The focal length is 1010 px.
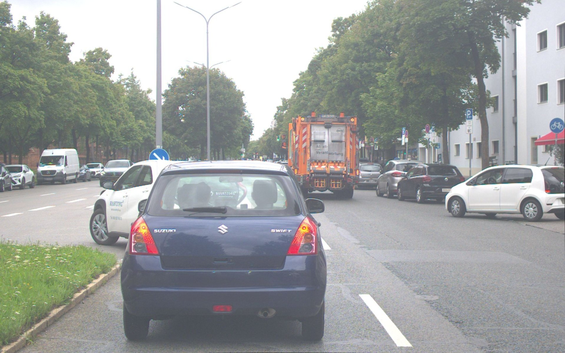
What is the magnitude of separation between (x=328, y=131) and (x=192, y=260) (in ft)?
99.4

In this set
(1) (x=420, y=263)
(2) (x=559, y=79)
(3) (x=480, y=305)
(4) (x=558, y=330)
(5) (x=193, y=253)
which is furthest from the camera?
(2) (x=559, y=79)

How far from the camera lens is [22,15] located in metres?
60.7

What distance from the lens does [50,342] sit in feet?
27.4

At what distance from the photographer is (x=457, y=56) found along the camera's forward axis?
38106mm

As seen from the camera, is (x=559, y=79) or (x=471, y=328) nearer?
(x=471, y=328)

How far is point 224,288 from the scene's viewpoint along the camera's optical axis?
7.86 meters

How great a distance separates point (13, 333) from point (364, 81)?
60495 millimetres

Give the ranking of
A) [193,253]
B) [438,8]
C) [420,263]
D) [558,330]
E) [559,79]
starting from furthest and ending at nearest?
1. [559,79]
2. [438,8]
3. [420,263]
4. [558,330]
5. [193,253]

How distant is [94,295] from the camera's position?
35.6 feet

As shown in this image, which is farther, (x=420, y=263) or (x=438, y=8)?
(x=438, y=8)

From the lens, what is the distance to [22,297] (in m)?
8.86

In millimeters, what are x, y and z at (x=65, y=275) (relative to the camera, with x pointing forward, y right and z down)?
(10546, -2250, 1062)

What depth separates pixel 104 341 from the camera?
27.6 ft

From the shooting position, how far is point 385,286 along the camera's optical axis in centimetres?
1232

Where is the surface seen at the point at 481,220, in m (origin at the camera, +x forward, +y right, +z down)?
(26.31, 5.25, 1.24)

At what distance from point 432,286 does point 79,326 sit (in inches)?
194

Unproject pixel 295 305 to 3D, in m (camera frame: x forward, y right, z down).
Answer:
(7.84, 0.12, 1.03)

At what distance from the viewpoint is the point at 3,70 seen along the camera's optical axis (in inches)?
2187

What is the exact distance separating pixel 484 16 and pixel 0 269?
27447 millimetres

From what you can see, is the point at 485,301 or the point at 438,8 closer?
the point at 485,301

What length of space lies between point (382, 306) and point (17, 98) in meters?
52.5

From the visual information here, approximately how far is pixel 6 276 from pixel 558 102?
47939mm
